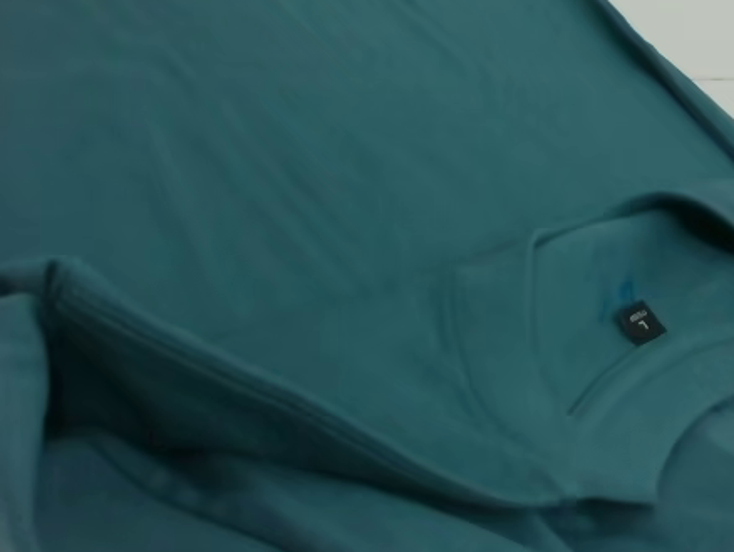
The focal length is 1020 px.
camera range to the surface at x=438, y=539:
0.256 m
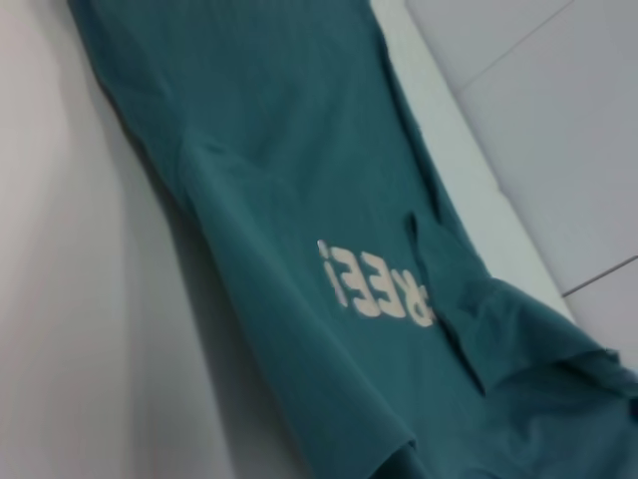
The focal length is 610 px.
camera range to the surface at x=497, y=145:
0.974 m
